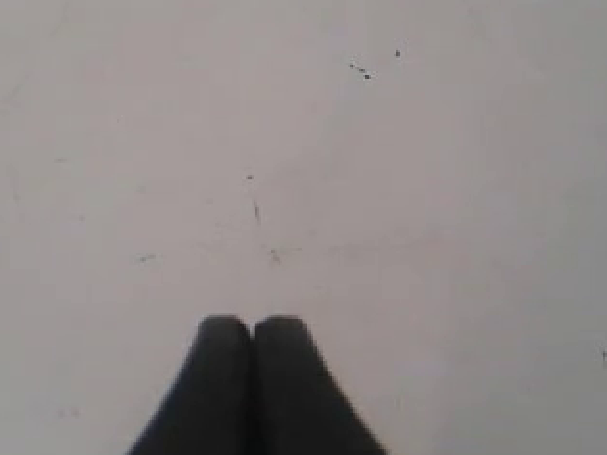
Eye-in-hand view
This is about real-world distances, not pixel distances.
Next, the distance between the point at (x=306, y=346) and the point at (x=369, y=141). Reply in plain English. I'd say 15.2 centimeters.
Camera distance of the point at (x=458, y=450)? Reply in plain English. Roughly 21.1 centimeters.
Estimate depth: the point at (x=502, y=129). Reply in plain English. About 26.2 centimeters.
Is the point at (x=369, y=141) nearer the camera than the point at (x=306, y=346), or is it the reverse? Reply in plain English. The point at (x=306, y=346), it seems.
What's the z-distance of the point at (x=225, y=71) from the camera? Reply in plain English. 26.5 centimeters or so.
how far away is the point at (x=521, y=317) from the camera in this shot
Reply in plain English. About 22.9 centimeters.
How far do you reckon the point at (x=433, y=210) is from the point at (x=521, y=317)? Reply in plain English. Looks like 3.4 centimeters.
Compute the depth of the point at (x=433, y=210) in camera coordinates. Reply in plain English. It's 24.4 centimeters away.
